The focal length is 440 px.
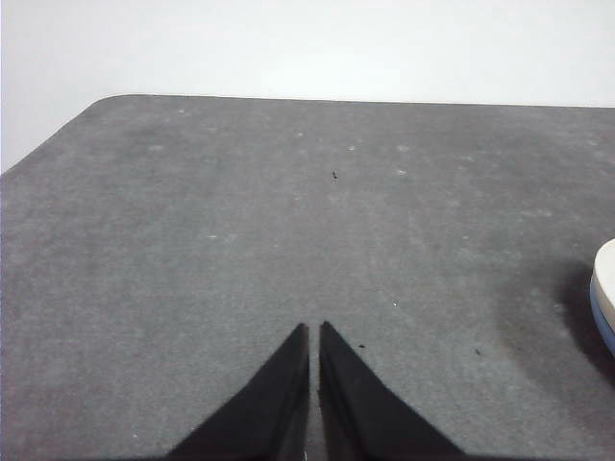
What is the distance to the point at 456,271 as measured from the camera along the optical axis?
0.342 metres

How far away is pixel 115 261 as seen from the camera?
33.9 cm

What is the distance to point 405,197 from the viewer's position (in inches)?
17.49

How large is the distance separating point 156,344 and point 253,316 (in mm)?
62

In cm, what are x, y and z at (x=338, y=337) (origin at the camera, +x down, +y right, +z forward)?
(2.7, 0.6, 11.1)

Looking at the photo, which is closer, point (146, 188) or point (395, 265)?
point (395, 265)

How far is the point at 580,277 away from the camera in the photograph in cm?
34.2

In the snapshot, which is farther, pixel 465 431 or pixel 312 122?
pixel 312 122

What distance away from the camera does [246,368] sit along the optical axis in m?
0.258

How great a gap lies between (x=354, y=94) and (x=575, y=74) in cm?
36.1

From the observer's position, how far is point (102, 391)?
243mm

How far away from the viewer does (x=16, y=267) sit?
12.98 inches

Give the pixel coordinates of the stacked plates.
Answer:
[605,293]

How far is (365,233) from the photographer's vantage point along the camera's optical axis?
38.4cm

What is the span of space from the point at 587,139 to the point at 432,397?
1.723 feet

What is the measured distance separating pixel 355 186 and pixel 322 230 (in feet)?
0.308

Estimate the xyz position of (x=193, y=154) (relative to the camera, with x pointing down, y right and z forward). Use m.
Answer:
(-0.091, -0.142, 0.514)

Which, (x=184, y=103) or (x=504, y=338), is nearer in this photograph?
(x=504, y=338)
